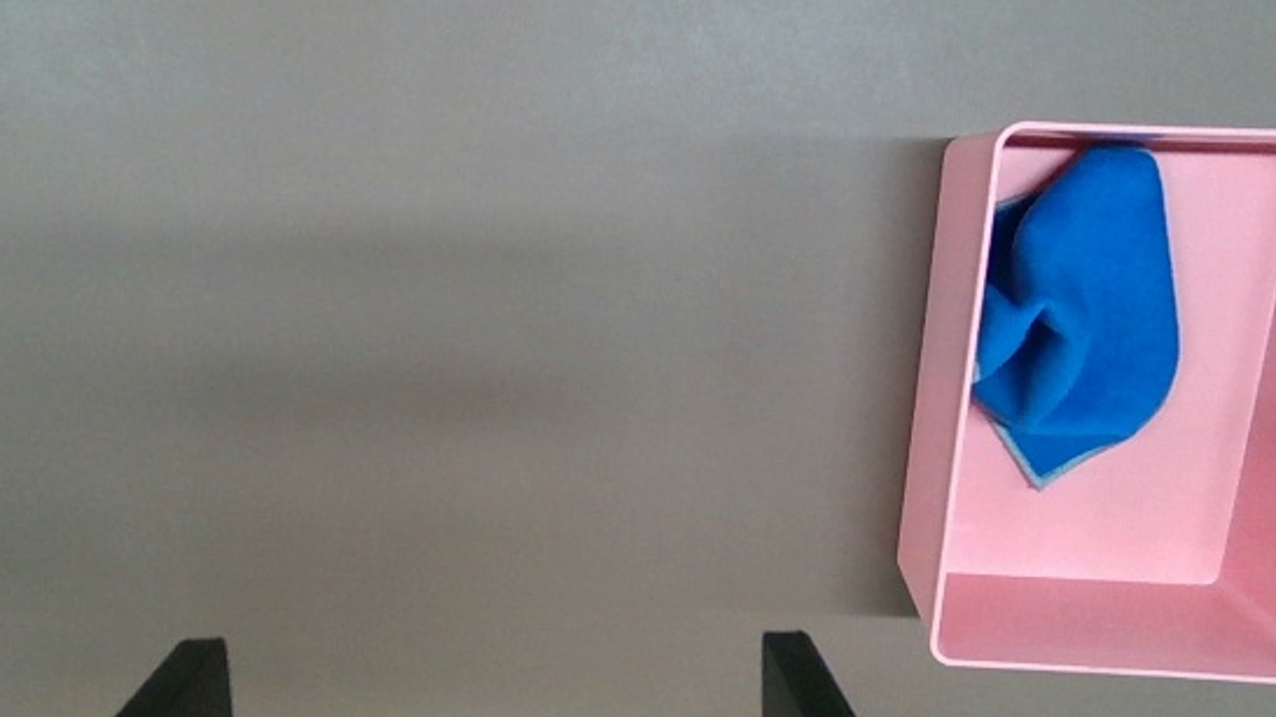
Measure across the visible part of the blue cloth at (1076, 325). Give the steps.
True size: about 20.1 cm
Edges: (1076, 159), (1076, 463)
Apparent size = 463 - 159 = 304 px
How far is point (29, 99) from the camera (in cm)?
60.8
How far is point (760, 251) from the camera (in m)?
0.60
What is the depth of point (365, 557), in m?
0.66
